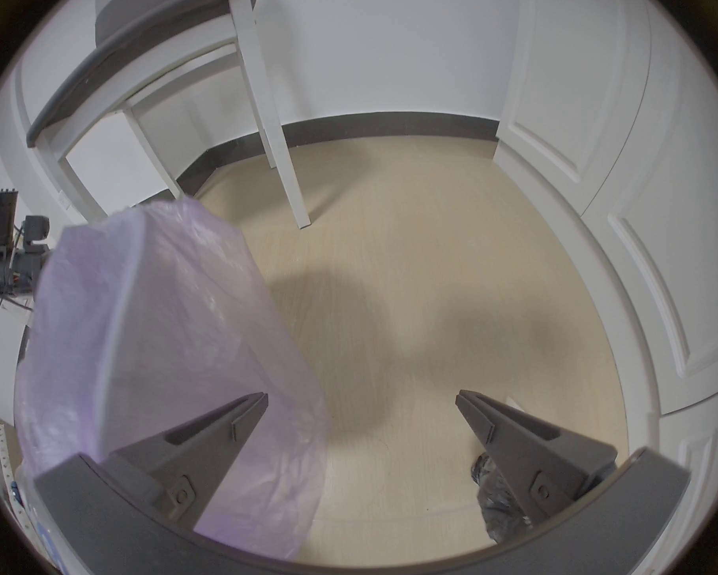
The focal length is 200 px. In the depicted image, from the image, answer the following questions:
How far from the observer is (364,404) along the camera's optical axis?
0.235m

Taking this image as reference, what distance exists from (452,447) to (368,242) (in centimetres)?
34.8

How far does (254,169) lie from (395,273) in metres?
0.643

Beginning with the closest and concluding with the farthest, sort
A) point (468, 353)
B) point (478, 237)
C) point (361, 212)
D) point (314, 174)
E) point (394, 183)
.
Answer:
point (468, 353) < point (478, 237) < point (361, 212) < point (394, 183) < point (314, 174)

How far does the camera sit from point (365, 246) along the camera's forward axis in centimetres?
37.2

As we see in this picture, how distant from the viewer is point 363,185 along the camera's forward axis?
485 millimetres

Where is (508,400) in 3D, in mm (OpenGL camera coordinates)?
(204, -151, -214)

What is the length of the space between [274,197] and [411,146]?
1.588 ft

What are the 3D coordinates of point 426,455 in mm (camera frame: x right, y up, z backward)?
(82, -201, -195)

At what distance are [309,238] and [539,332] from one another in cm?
44.6

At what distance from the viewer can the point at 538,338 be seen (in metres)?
0.252

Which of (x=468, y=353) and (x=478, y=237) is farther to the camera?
(x=478, y=237)

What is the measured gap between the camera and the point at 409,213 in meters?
0.415

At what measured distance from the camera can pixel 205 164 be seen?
2.034ft

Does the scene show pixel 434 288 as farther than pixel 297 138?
No

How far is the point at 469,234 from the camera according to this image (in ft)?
1.225

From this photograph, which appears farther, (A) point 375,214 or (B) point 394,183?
(B) point 394,183

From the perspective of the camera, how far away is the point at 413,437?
0.684 ft

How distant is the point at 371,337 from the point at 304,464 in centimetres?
18.7

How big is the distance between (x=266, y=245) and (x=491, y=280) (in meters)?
0.433

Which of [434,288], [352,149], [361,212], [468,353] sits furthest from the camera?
[352,149]

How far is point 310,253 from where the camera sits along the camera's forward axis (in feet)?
1.226

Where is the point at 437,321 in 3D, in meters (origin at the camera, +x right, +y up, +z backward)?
(0.115, -0.049, -0.286)
